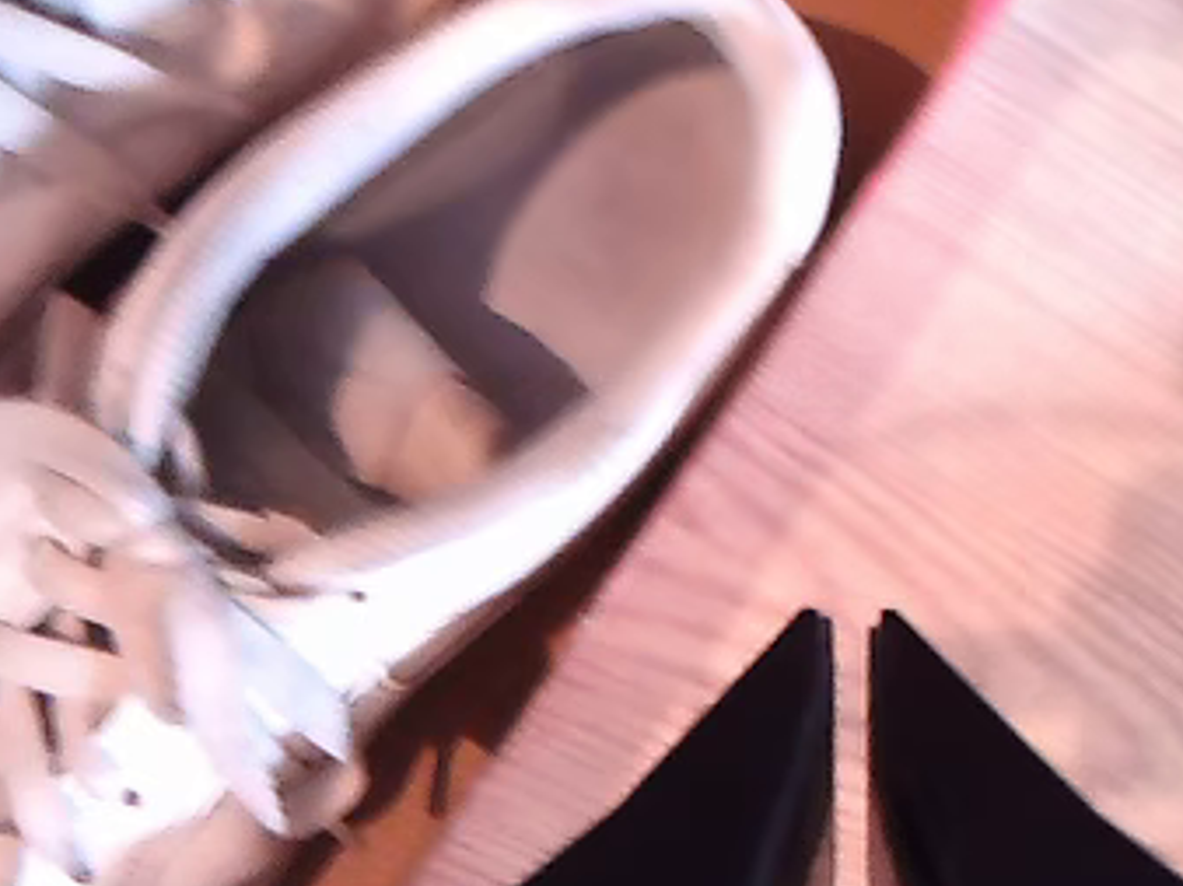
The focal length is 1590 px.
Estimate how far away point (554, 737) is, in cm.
32.6
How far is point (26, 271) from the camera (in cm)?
26.3
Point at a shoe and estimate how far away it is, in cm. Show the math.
Position in the image: (36, 737)
Endpoints: (39, 402), (390, 709)
Size in pixels = sqrt((390 - 39)**2 + (709 - 402)**2) = 466 px
Real size ~ 7.5 cm
Depth = focal length * real size / size in pixels = 1590 * 7.5 / 466 = 25.6 cm
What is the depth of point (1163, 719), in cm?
33.9
